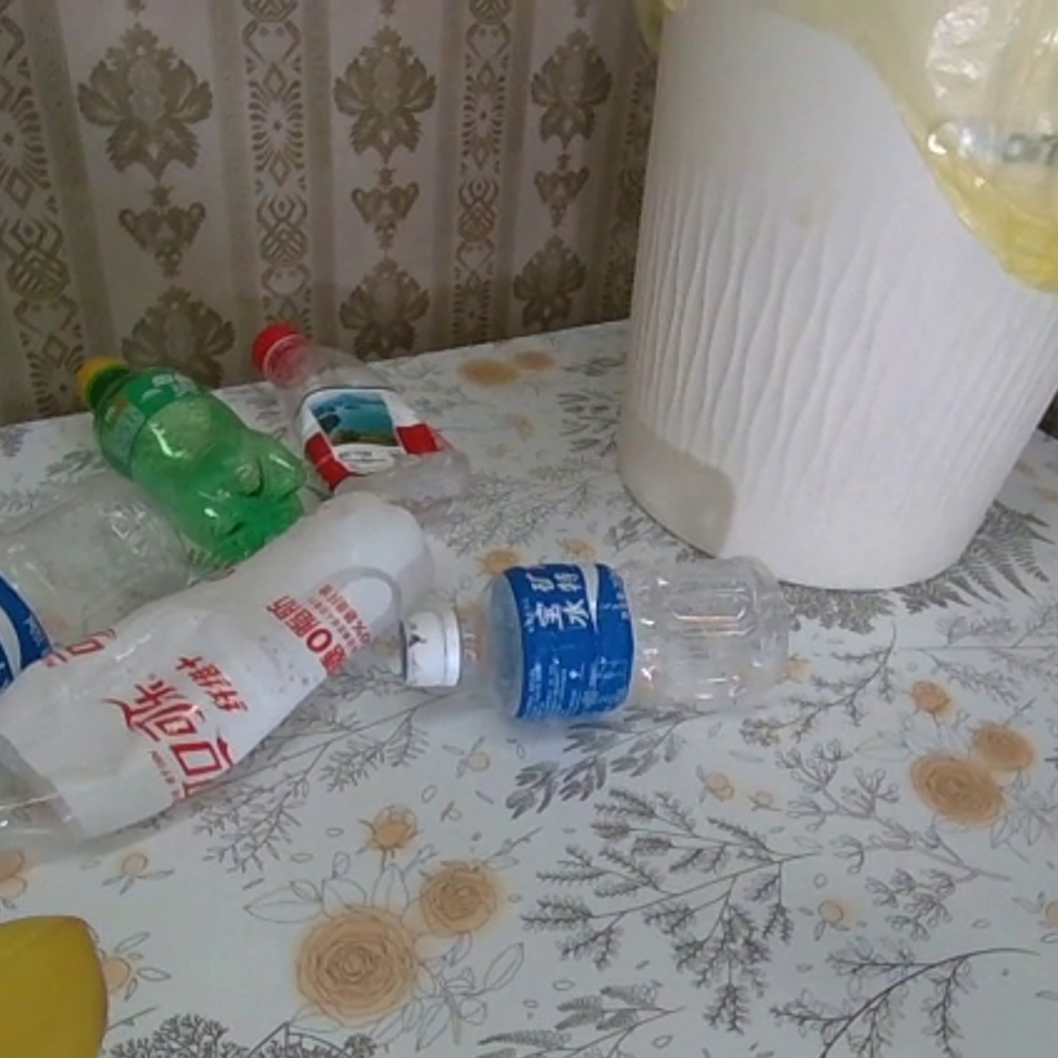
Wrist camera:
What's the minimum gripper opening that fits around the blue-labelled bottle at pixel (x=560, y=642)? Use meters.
0.062 m
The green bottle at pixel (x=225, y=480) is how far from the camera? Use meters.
0.446 m
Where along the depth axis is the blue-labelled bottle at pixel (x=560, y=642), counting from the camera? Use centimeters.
38.1 cm
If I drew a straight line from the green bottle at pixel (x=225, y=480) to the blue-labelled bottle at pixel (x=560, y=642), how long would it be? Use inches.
7.2 in
